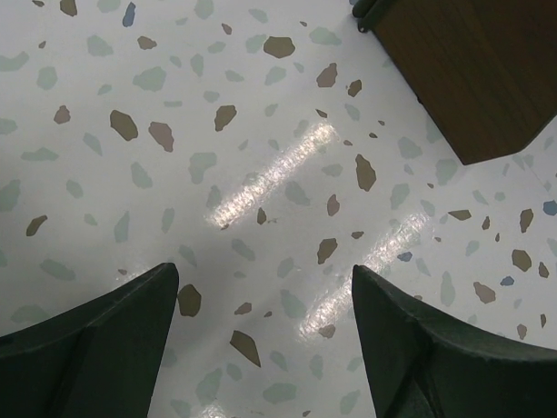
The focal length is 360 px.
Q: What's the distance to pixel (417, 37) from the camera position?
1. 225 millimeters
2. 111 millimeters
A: 1
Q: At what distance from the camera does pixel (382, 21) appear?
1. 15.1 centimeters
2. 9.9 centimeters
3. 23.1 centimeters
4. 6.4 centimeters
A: 3
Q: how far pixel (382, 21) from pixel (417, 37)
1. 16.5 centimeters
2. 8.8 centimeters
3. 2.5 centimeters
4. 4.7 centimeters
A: 3
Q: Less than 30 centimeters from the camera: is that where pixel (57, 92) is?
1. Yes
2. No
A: 1
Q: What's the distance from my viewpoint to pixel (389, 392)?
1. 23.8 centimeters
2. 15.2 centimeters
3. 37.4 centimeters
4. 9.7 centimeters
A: 4
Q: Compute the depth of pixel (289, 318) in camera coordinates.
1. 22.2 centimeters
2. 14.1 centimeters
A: 1
